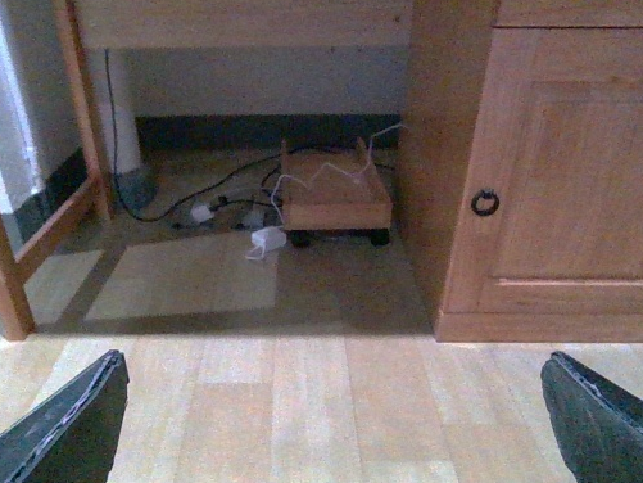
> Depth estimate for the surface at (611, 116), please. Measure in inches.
Depth: 29.5 in.
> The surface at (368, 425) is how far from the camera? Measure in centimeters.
Around 77.0 cm.
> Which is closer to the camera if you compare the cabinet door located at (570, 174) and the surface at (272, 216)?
Going with the cabinet door located at (570, 174).
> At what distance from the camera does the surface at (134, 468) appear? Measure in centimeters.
Roughly 68.6 cm.
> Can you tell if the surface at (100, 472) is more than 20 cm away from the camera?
No.
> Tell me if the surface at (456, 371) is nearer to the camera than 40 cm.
No.
